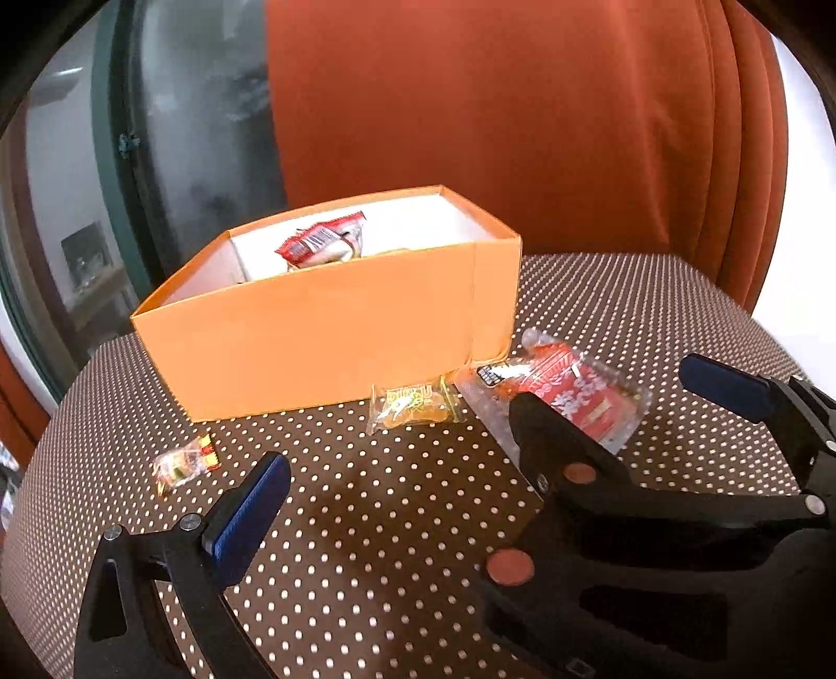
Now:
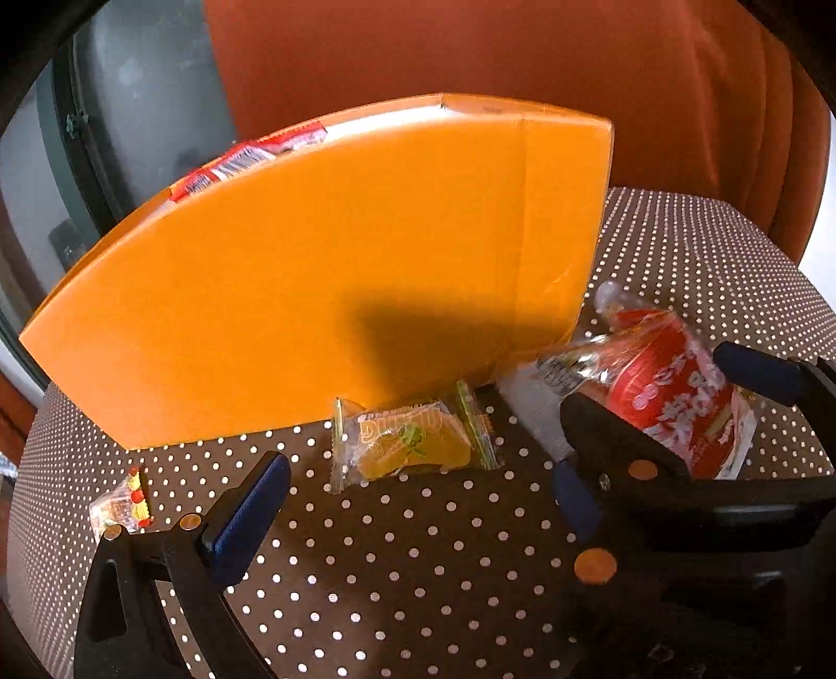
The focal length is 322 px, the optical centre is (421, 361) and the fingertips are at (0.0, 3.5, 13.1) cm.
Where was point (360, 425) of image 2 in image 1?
[382, 398]
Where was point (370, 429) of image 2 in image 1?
[388, 399]
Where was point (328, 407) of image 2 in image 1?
[363, 392]
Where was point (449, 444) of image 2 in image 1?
[435, 408]
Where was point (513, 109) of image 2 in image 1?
[480, 218]
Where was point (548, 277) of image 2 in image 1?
[492, 321]
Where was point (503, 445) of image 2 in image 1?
[466, 412]
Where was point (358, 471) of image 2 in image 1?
[382, 424]
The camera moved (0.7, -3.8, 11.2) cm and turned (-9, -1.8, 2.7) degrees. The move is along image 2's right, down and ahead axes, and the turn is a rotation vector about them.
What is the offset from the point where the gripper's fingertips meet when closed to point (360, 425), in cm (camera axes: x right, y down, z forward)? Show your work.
Match in image 1: (382, 398)
Lens distortion: small
Without the rotation = (382, 398) rotated by (9, 1.8, -2.7) degrees = (393, 349)
Parallax in y = 349 - 425 = -76 px
Pixels from centre = 349 - 361 = -12 px
Depth = (focal length * move down - pixels from centre * move ahead) / parallax = (322 * (-3.8) - (-12) * 11.2) / (-76) = (-1223.6 - (-134.4)) / (-76) = -1089.2 / (-76) = 14.3 cm
Right of the camera = (x - centre x) * depth / focal length = (360 - 421) * 14.3 / 322 = -2.7 cm
Down from the camera = (y - centre y) * depth / focal length = (425 - 361) * 14.3 / 322 = 2.8 cm
Offset = (right, down, depth) - fingertips = (-2.7, 2.8, 14.3) - (0.0, 3.5, 13.1) = (-2.7, -0.7, 1.2) cm
Between the fingers? maybe
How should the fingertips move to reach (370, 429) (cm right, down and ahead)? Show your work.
Match in image 1: (388, 399)
Lens distortion: small
Without the rotation = (388, 399) rotated by (9, 1.8, -2.7) degrees = (399, 349)
Parallax in y = 349 - 429 = -80 px
Pixels from centre = 349 - 361 = -12 px
Depth = (focal length * move down - pixels from centre * move ahead) / parallax = (322 * (-3.8) - (-12) * 11.2) / (-80) = (-1223.6 - (-134.4)) / (-80) = -1089.2 / (-80) = 13.6 cm
Right of the camera = (x - centre x) * depth / focal length = (370 - 421) * 13.6 / 322 = -2.2 cm
Down from the camera = (y - centre y) * depth / focal length = (429 - 361) * 13.6 / 322 = 2.9 cm
Offset = (right, down, depth) - fingertips = (-2.2, 2.9, 13.6) - (0.0, 3.5, 13.1) = (-2.2, -0.6, 0.5) cm
Between the fingers? maybe
